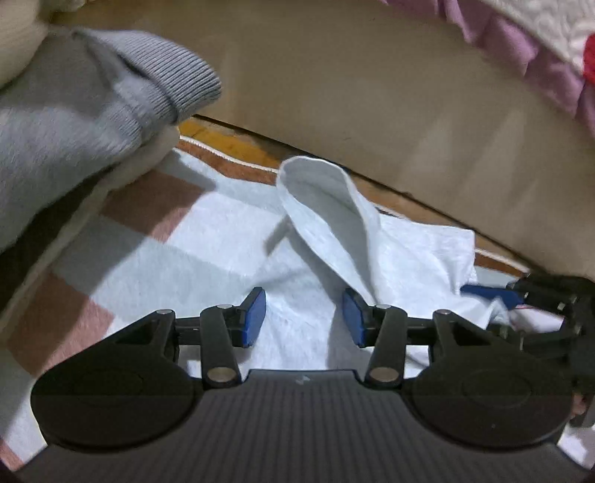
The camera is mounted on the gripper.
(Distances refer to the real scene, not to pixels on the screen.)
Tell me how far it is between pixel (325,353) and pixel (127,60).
~8.4 inches
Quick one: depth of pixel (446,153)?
It's about 9.7 inches away.
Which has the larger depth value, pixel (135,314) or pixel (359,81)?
It would be pixel (359,81).
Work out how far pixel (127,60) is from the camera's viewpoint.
Its depth is about 4.8 inches.
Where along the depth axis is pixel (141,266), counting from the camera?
6.5 inches, roughly.
